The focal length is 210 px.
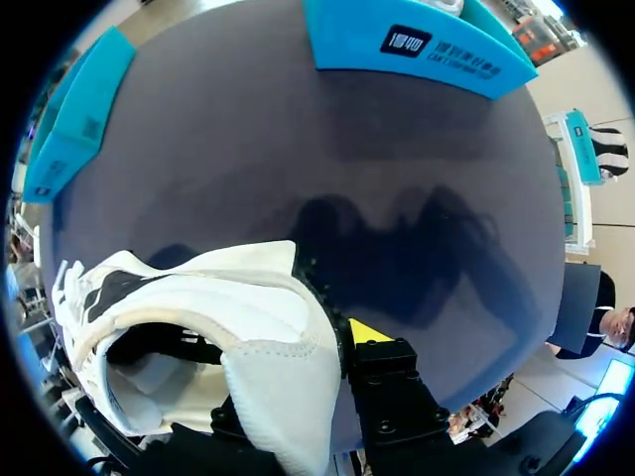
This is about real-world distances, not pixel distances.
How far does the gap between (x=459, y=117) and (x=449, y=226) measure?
0.184 metres

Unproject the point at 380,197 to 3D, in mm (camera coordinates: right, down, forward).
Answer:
(56, -52, 230)

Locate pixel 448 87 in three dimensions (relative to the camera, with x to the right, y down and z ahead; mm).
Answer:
(198, -262, 235)

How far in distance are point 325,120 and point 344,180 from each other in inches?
3.13

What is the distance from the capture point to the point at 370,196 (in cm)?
22.8

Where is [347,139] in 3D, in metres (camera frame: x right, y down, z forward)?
(0.019, -0.121, 0.221)

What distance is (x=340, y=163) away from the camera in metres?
0.222

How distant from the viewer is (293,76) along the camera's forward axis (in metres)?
0.207

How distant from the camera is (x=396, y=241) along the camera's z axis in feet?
0.773

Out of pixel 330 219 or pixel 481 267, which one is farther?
pixel 481 267

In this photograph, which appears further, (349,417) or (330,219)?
(349,417)

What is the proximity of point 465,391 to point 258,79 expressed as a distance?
0.639 metres

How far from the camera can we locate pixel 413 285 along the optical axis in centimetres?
24.2

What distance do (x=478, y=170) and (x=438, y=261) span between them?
0.162 metres

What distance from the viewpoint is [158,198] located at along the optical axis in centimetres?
19.4

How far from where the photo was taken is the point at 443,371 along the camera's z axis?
260mm

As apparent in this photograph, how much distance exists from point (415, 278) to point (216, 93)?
14.07 inches

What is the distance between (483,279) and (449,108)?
0.272m

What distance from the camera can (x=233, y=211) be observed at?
0.210 meters

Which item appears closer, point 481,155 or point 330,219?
point 330,219

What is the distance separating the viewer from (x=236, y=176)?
20.8 centimetres
